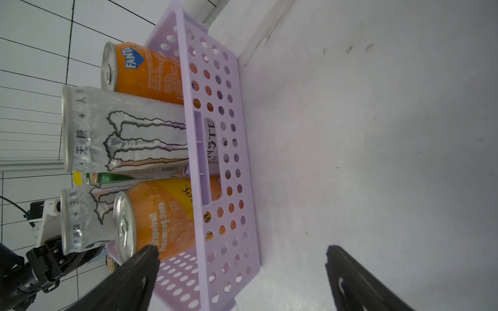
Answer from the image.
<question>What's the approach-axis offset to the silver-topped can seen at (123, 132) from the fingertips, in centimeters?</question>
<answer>5.8 centimeters.</answer>
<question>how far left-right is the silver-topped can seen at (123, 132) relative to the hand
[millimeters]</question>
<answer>Left: 88 millimeters.</answer>
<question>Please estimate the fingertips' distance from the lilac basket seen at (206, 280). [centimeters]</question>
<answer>5.9 centimeters.</answer>
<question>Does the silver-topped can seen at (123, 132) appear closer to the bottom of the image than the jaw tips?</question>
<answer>No.</answer>
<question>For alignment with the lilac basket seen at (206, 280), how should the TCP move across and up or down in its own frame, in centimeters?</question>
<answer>Left: 2.8 centimeters, down: 5.0 centimeters.</answer>
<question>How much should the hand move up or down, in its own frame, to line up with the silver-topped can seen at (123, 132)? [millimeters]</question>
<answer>Up: 45 millimeters.</answer>
